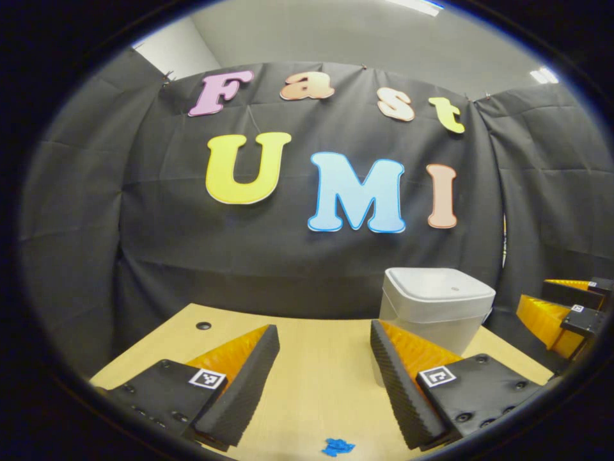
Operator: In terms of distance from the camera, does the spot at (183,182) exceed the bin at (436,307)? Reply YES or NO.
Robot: YES
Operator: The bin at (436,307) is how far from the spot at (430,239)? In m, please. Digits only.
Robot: 0.509
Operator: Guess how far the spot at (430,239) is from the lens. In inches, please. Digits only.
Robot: 27.5
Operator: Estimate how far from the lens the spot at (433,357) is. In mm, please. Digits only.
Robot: 76
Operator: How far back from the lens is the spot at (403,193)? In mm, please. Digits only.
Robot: 706
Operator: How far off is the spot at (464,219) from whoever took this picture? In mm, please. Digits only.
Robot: 691
